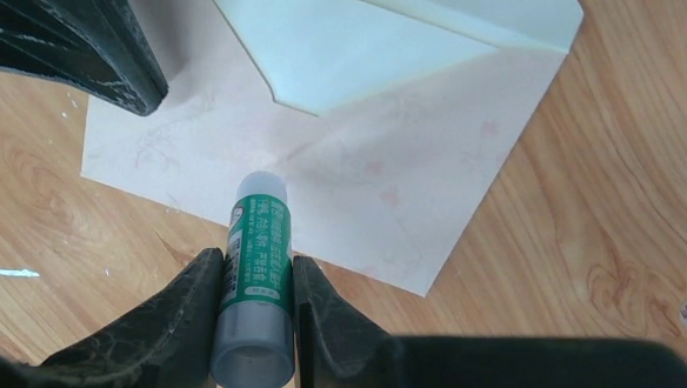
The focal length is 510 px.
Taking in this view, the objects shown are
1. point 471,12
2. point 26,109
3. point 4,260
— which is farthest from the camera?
point 4,260

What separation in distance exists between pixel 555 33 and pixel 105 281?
8.76 inches

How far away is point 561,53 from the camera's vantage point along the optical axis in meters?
0.18

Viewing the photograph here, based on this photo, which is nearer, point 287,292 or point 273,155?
point 287,292

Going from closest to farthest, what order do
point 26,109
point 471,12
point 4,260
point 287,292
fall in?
point 287,292
point 471,12
point 26,109
point 4,260

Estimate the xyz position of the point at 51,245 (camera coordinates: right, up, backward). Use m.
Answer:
(-0.144, -0.025, -0.232)

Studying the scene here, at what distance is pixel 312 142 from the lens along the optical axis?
20.0 centimetres

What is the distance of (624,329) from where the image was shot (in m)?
0.23

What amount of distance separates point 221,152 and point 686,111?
0.17m

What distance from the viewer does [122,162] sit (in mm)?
208

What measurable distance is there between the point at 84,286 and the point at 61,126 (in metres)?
0.09

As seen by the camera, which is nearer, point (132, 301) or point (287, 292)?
point (287, 292)

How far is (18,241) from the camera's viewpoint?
0.23m

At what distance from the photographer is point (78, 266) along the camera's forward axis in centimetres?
23.7

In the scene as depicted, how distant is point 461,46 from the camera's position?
0.18 metres

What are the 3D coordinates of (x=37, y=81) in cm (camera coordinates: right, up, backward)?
(-12.6, 4.6, -19.3)

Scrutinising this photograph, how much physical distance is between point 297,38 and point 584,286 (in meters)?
0.16

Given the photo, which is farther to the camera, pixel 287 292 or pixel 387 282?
pixel 387 282

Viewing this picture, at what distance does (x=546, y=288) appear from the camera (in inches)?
8.93

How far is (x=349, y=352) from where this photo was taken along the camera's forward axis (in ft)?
0.26

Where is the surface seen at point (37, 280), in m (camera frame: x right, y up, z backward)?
(-0.160, -0.045, -0.243)

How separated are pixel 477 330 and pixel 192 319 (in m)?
0.17

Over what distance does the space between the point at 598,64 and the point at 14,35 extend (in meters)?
0.18
